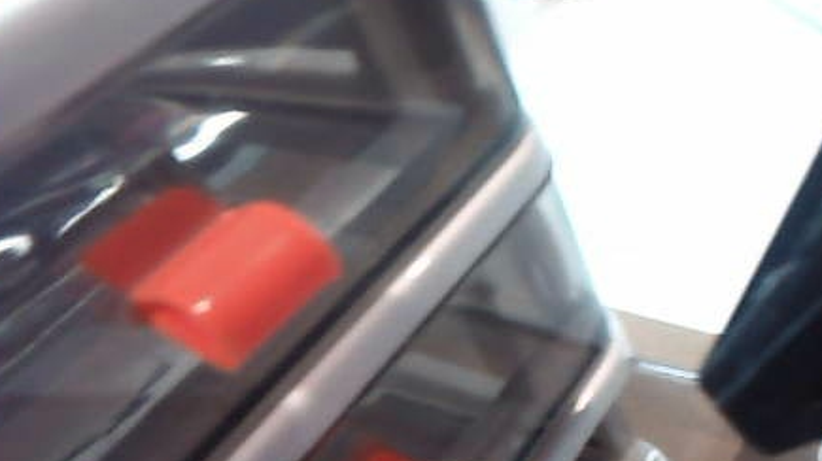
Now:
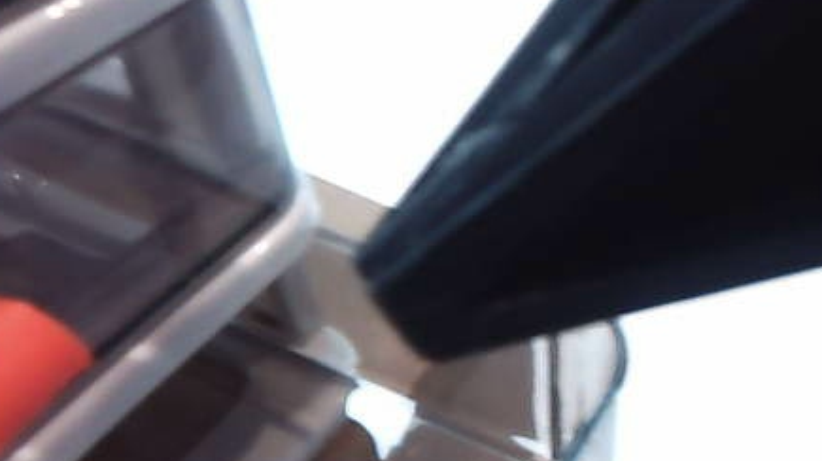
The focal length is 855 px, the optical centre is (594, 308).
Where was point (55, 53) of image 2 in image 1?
[451, 273]
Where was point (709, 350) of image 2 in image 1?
out of view
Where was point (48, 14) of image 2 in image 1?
[442, 245]
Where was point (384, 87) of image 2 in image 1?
[626, 203]
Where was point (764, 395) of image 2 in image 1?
out of view
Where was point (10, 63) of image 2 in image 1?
[425, 289]
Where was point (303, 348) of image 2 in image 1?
out of view
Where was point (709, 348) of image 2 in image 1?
out of view
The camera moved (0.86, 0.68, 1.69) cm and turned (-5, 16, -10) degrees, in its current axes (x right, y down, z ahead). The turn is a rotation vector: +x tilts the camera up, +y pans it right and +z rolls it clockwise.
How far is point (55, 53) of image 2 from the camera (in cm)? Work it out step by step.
Match in image 1: (451, 273)
Lens distortion: small
Corrected for the turn = (451, 273) rotated by (5, -16, 10) degrees = (201, 142)
Parallax in x = 201 - 55 = 146 px
Pixels from centre = 201 - 594 = -393 px
Depth = (focal length × move right - pixels from centre × move ahead) / parallax = (855 × 0.86 - (-393) × 1.69) / 146 = (735.3 - (-664.17)) / 146 = 1399.47 / 146 = 9.6 cm
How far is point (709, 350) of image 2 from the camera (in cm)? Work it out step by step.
Match in image 1: out of view, so can't triangulate
Estimated depth ≈ 31.7 cm
